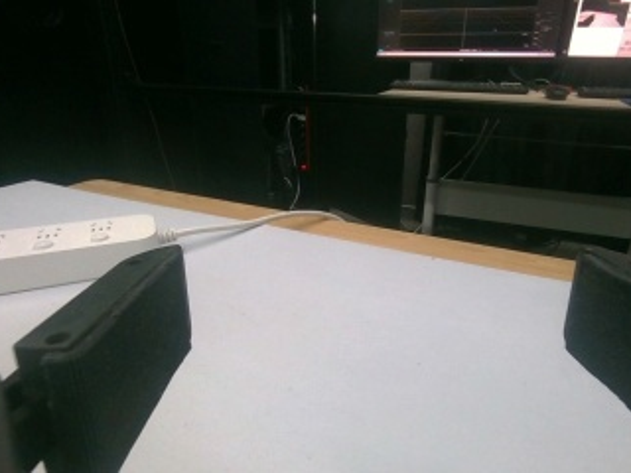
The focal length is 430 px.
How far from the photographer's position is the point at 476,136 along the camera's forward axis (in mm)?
2119

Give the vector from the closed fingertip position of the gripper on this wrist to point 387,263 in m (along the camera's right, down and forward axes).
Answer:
(0.055, 0.018, 0.285)

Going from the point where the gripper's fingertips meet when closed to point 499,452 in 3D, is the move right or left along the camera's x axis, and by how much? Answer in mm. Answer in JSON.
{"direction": "right", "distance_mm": 77}

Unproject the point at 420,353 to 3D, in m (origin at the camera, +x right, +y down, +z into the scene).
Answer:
(0.068, 0.076, 0.274)

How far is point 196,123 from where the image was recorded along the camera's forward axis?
1.624 m

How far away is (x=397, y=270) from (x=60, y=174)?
1.452 metres

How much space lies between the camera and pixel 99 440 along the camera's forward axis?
0.209ft

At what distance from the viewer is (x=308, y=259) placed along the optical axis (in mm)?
406

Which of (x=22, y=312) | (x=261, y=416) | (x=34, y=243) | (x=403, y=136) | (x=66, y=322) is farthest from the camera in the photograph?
(x=403, y=136)

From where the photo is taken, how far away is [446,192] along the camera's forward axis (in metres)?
1.753

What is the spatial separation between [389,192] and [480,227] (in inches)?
20.96

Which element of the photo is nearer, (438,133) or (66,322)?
(66,322)

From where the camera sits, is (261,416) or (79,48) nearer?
(261,416)

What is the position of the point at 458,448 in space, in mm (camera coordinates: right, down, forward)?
(70, 103, 206)

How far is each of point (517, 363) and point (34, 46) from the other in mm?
1580

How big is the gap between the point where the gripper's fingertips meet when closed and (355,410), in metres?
0.147

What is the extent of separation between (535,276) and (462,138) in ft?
6.376

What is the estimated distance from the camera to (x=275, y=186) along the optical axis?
1983 mm

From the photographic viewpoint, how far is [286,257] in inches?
16.12

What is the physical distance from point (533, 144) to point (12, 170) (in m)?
2.088

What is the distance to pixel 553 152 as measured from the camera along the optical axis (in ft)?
6.468

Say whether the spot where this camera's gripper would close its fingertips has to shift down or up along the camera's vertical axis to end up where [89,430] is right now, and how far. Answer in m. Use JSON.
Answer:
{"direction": "down", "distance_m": 0.021}

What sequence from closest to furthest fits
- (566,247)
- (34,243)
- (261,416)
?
(261,416) → (34,243) → (566,247)

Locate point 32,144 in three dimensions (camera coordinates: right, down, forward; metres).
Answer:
(-0.888, -0.289, 1.366)

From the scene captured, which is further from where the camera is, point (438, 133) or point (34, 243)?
point (438, 133)

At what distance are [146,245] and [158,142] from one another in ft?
4.314

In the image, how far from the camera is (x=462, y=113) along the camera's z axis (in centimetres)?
102.9
